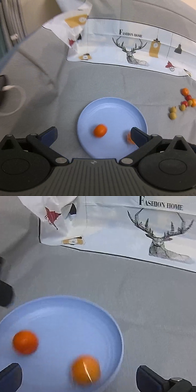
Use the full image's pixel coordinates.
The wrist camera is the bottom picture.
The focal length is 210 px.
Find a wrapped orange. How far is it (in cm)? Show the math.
Location: (85, 370)
Edges: (71, 372), (99, 368)
Size in pixels = √((99 - 71)² + (372 - 368)²) = 28 px
Actual size ≈ 3.6 cm
Depth = focal length · actual size / size in pixels = 210 · 3.6 / 28 = 27.0 cm
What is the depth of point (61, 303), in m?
0.354
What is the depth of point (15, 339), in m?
0.289
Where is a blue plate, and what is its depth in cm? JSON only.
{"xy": [53, 309], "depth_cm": 35.3}
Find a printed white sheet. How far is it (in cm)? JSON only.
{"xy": [179, 223], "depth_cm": 49.8}
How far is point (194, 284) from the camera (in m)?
0.403
